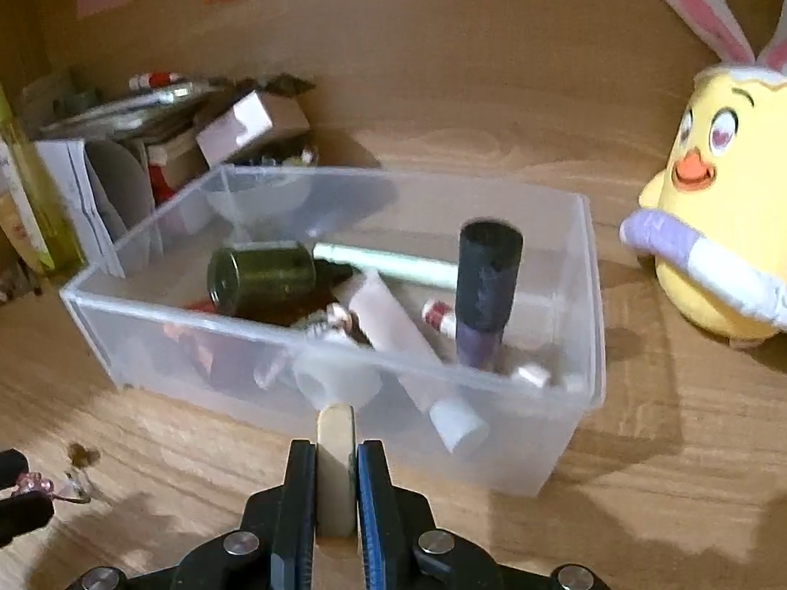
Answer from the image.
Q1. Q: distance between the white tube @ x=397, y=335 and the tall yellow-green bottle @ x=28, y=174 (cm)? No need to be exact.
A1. Around 35 centimeters

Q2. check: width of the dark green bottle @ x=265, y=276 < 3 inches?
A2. Yes

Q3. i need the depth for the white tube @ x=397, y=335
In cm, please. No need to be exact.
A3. Around 24 centimeters

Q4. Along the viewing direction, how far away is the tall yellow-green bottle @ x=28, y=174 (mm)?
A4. Around 317 millimeters

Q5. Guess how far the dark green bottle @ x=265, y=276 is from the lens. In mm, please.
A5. Around 248 millimeters

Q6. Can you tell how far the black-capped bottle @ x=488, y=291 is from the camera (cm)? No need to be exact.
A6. Around 17 centimeters

